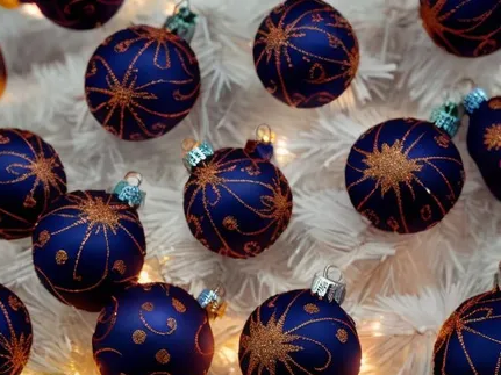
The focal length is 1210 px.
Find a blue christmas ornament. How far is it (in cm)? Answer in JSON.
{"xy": [144, 79], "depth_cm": 62.6}
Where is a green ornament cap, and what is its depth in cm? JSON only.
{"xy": [446, 117], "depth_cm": 63.5}
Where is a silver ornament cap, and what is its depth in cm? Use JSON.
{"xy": [329, 286], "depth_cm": 60.5}
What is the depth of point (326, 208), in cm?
64.7
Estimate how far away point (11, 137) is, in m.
0.636
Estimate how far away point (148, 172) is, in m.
0.669
